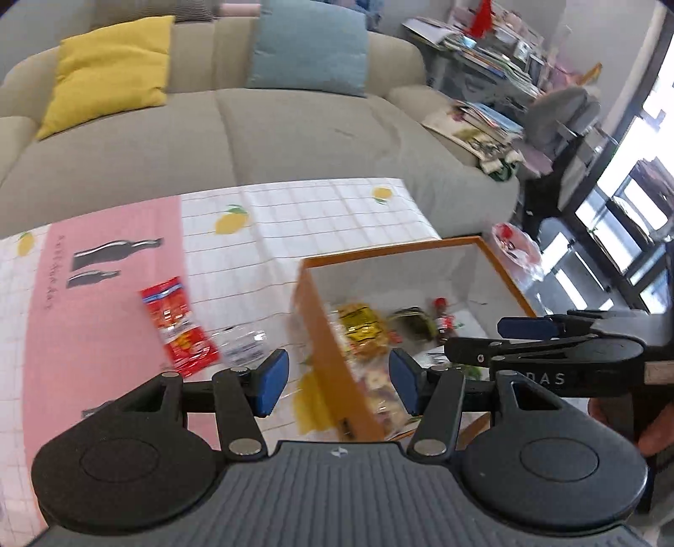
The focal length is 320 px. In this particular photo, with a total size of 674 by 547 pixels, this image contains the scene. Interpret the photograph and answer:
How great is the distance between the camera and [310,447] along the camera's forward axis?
61mm

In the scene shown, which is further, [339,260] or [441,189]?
[441,189]

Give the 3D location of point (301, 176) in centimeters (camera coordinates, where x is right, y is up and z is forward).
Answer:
(-8.2, 23.3, 66.9)

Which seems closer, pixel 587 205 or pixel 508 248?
pixel 508 248

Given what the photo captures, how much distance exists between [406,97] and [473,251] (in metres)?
1.049

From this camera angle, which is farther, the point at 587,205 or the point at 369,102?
the point at 587,205

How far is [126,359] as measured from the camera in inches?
13.08

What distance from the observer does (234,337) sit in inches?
15.57

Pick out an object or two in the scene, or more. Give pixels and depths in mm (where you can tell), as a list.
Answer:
- small red-capped bottle [442,316]: 486 mm
- red snack packet [179,326]: 374 mm
- yellow waffle pack [358,322]: 422 mm
- grey sofa [252,126]: 762 mm
- clear packet [242,343]
- orange-rimmed white box [388,250]: 400 mm

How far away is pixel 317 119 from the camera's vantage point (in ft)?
2.757

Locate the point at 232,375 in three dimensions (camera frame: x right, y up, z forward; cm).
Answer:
(-3.4, -3.0, 9.5)

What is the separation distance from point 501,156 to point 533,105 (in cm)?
35.3

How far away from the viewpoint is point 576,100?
2.776 ft

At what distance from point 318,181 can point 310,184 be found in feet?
0.084

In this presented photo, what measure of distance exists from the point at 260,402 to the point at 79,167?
0.800 m

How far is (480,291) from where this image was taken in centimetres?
48.5

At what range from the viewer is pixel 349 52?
970 millimetres

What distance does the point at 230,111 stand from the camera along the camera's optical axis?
0.801m
